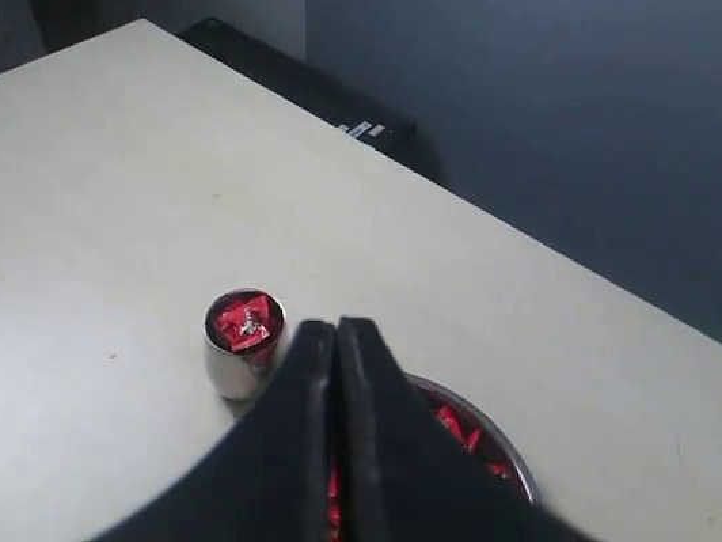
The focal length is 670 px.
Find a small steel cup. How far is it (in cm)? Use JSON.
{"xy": [238, 372], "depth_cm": 52.7}
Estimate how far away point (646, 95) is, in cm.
90.4
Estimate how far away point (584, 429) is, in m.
0.574
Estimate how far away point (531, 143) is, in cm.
107.9
